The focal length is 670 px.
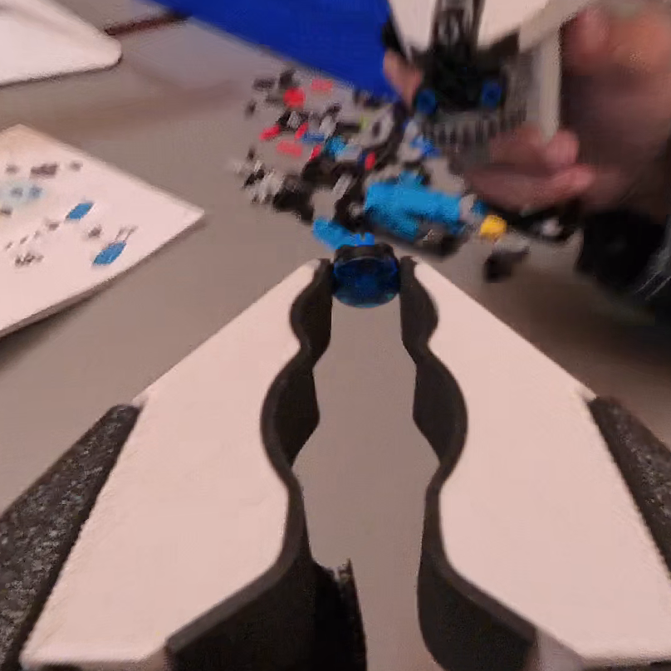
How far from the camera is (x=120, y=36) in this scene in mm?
519

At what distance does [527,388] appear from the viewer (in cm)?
9.5

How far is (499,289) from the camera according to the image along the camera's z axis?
0.364 m

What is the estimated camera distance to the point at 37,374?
0.861ft

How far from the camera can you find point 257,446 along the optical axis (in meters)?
0.087

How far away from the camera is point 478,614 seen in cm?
6.8

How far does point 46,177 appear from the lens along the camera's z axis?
35.7 cm
